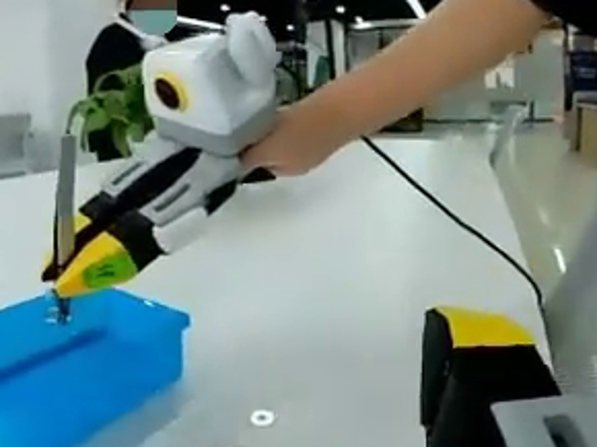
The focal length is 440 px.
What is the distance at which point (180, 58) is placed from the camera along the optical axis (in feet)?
0.75

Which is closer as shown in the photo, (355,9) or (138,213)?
(138,213)

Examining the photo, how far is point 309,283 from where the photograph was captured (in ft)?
1.65

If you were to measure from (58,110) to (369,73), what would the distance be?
10.665 ft

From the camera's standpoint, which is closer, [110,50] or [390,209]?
[390,209]

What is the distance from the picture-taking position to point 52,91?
2780 mm

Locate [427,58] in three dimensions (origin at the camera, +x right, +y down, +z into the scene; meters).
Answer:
(0.098, -0.111, 0.290)

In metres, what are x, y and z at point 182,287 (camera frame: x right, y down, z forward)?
(-0.127, 0.074, 0.476)

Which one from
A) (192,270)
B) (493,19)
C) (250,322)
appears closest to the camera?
(493,19)

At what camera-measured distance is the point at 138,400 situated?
0.28m

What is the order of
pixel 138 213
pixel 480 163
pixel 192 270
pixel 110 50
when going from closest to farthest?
pixel 138 213, pixel 192 270, pixel 480 163, pixel 110 50

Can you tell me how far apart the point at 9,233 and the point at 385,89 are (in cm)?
60.5

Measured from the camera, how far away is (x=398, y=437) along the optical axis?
10.25 inches

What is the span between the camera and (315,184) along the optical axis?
40.73 inches

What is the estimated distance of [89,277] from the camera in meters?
0.22

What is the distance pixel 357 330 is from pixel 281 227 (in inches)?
12.95

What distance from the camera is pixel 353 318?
423 mm

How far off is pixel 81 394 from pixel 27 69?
11.516 feet

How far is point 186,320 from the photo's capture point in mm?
312

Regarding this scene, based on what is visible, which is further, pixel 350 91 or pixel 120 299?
pixel 120 299

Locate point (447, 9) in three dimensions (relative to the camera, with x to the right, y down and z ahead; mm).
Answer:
(120, -147, 283)

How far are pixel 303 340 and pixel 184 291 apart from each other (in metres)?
0.16

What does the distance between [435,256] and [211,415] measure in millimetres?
381
